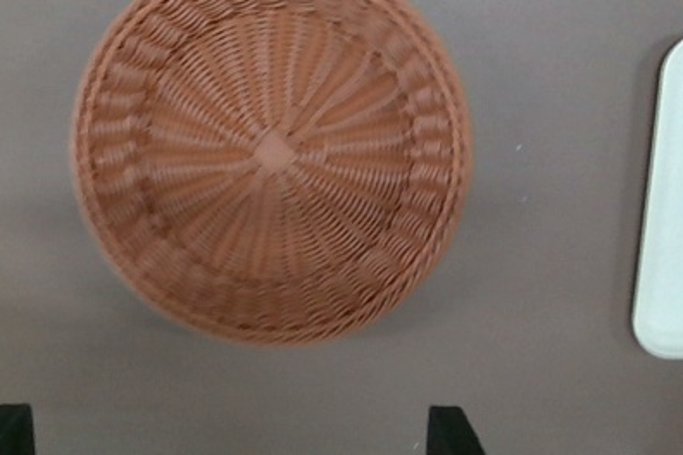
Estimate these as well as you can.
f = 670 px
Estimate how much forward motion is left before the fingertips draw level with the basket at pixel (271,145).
37.3 centimetres
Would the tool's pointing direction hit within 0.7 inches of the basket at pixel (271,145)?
no
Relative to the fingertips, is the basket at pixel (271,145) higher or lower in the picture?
higher
